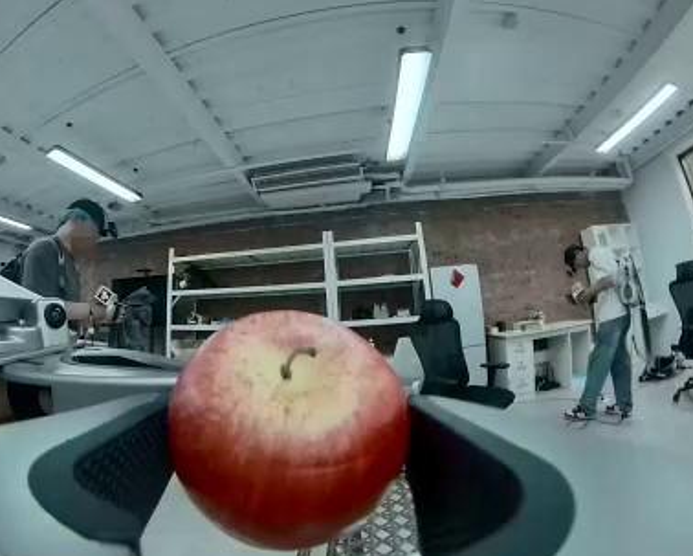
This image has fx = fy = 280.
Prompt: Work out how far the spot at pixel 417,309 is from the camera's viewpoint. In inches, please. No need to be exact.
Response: 122in

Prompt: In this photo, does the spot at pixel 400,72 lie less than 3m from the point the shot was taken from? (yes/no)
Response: Yes

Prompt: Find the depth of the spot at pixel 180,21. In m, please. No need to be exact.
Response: 1.01m

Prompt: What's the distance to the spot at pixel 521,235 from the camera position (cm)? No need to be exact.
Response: 326cm

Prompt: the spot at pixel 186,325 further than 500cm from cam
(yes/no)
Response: No

